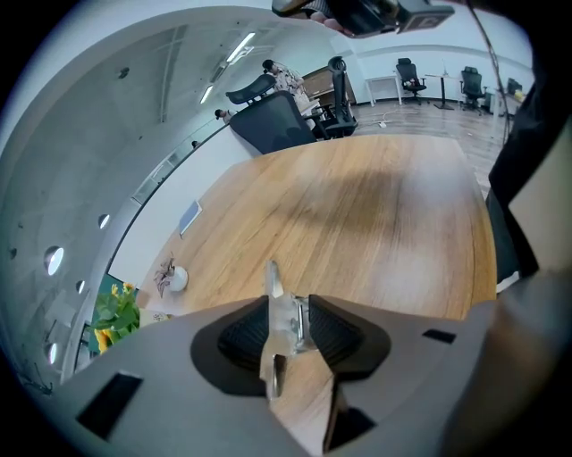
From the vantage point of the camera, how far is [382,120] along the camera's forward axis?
1.847m

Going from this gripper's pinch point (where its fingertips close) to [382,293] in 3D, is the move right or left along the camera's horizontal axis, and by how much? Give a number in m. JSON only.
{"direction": "right", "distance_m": 0.090}

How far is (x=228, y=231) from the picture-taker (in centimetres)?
31.9

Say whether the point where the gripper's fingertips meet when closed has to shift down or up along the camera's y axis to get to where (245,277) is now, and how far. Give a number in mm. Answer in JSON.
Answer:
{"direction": "down", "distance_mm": 27}

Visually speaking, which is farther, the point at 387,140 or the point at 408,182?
the point at 387,140

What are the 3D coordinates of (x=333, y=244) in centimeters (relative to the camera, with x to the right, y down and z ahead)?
(6.3, 2.1, 17.3)

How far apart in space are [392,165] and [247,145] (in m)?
0.894

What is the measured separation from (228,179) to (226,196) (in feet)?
0.608

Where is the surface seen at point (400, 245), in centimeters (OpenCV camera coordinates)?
(13.2, 1.9, 12.8)

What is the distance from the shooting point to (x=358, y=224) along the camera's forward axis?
170 millimetres

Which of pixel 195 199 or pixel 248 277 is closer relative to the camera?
pixel 248 277

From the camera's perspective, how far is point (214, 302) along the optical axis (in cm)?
20.8

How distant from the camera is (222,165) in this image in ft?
2.445

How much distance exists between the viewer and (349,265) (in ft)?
0.483

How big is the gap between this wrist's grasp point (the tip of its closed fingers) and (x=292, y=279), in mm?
63

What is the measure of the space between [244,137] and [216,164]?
0.251 meters

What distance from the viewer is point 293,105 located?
799mm

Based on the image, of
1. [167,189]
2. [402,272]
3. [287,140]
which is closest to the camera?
[402,272]

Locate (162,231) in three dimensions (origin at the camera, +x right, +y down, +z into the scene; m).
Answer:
(-0.662, 0.016, 0.569)

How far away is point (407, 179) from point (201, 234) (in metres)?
0.527

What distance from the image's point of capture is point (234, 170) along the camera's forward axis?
66.3 centimetres

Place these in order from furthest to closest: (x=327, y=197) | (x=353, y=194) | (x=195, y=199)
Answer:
(x=195, y=199), (x=327, y=197), (x=353, y=194)

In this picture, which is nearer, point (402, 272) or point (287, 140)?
point (402, 272)

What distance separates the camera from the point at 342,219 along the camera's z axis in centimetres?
18.8

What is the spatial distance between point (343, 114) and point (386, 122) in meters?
1.552

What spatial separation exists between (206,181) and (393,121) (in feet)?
10.237

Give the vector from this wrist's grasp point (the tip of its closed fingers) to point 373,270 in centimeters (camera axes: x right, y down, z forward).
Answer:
(8.8, -0.7, 2.0)
